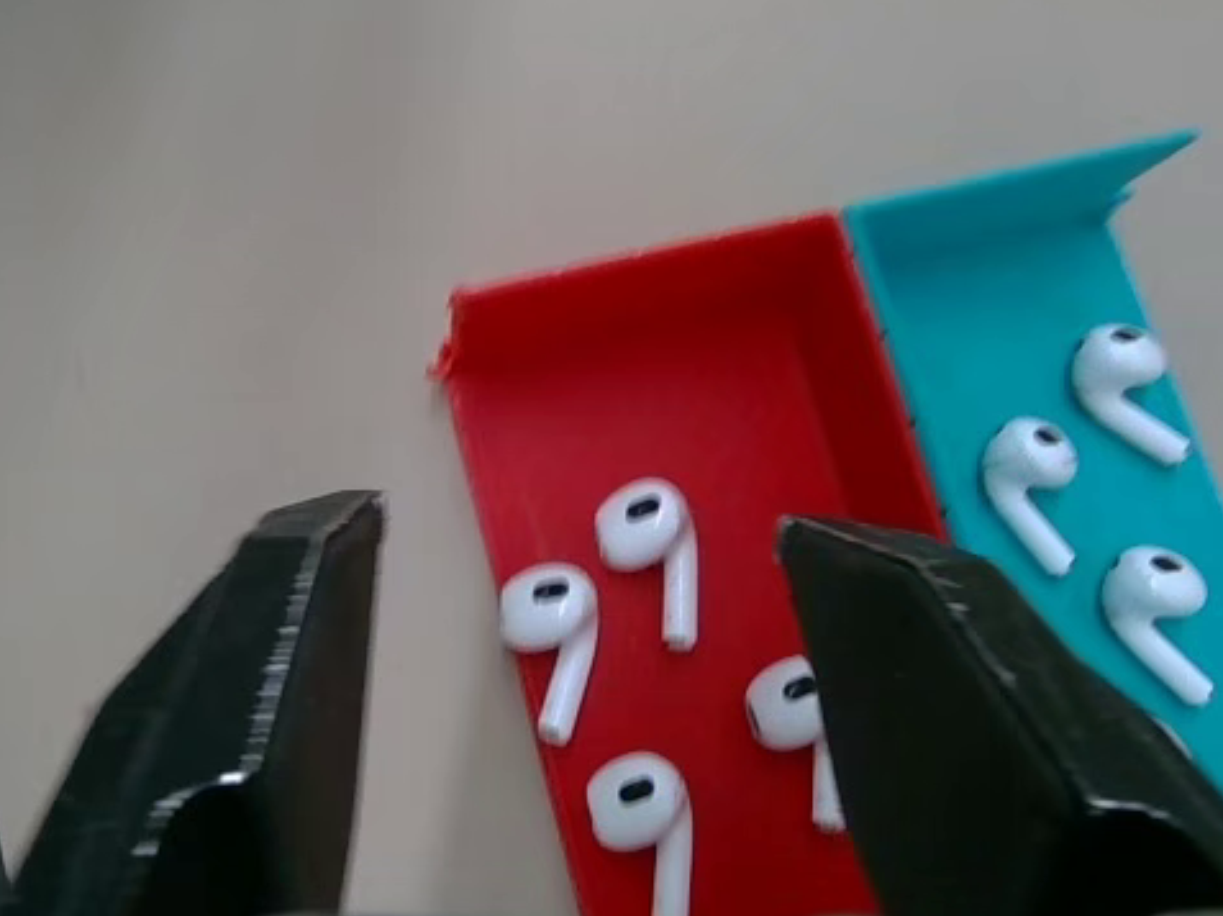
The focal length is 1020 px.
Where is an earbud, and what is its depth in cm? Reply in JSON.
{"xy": [642, 524], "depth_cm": 18.5}
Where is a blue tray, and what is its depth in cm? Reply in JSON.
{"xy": [990, 273], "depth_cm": 20.7}
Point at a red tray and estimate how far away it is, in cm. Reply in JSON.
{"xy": [716, 368], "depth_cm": 20.1}
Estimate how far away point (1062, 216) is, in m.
0.21
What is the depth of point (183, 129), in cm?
21.5
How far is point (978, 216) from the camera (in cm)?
19.9
